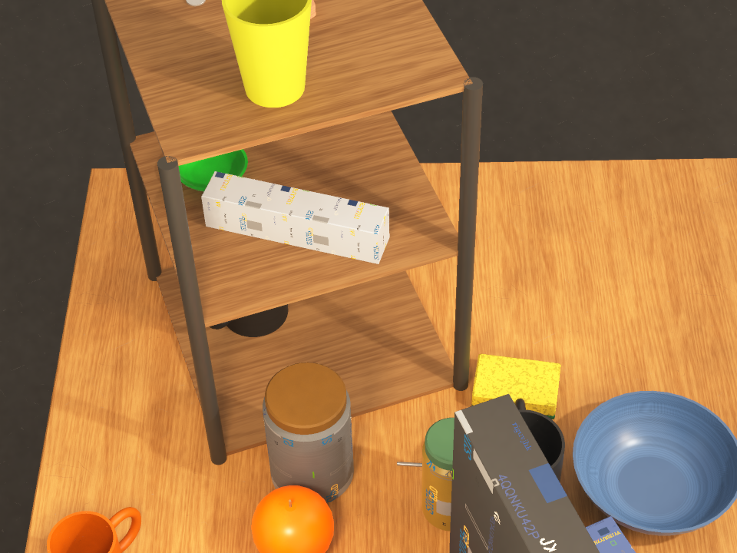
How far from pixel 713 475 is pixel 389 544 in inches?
13.70

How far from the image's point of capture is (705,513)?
1521 millimetres

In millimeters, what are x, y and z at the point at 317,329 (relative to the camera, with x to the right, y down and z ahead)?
(-59, 61, 1709)

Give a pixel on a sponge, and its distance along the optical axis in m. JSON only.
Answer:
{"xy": [517, 382], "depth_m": 1.627}

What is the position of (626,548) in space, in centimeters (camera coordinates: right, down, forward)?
(25.0, 26.4, 143.4)

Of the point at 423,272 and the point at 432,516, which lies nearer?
the point at 432,516

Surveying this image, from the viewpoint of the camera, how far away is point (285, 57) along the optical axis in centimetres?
126.0

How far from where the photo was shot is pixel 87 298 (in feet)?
5.76

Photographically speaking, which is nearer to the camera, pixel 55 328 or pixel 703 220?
pixel 703 220

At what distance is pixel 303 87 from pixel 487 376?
46.2cm

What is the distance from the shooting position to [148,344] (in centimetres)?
170.8

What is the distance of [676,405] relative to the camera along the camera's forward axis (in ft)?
5.19

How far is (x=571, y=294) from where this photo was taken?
1.74m

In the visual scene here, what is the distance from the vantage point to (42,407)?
2.43 m

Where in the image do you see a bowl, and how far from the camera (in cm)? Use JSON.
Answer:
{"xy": [656, 462], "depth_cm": 158.1}

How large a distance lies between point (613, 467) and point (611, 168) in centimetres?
45.7

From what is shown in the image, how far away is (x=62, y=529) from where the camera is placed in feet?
4.81

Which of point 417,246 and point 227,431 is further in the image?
point 227,431

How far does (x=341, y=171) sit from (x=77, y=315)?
15.38 inches
